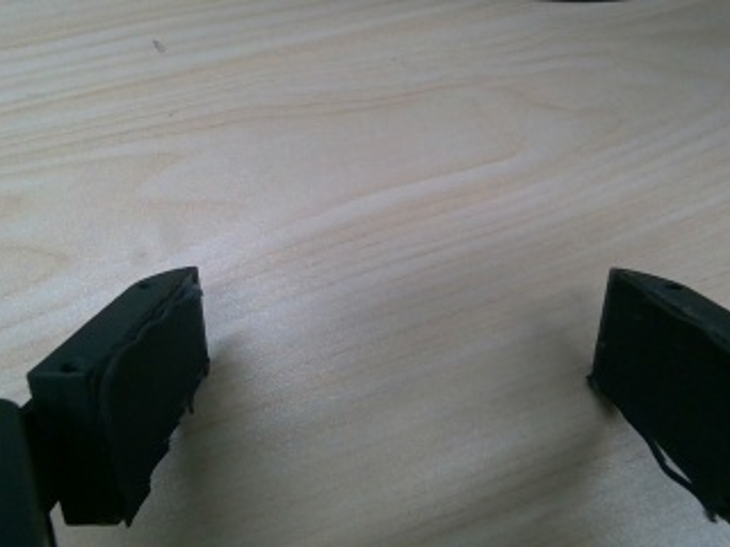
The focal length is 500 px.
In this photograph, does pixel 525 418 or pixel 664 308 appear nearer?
pixel 664 308

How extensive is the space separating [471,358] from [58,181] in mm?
115

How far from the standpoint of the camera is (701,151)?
0.142 m

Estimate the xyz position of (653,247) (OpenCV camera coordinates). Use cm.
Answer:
(7.3, -0.7, 12.6)

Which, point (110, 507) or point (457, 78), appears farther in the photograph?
point (457, 78)

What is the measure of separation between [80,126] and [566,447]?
15.0 centimetres

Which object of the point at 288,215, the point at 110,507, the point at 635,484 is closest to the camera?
the point at 110,507

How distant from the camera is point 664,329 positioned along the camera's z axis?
7.7 centimetres

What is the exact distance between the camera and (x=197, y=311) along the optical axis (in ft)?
0.291

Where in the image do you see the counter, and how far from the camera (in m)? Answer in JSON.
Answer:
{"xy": [357, 137], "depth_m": 0.140}

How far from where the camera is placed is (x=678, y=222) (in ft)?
0.426

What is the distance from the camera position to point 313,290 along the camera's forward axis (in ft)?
0.386

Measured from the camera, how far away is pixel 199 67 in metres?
0.152

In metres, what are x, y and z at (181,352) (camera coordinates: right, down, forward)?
(-0.031, 0.013, 0.083)

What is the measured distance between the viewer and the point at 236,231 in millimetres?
124

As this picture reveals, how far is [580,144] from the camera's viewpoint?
0.142 meters

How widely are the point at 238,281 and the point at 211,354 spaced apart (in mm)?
19

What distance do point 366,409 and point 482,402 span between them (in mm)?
25
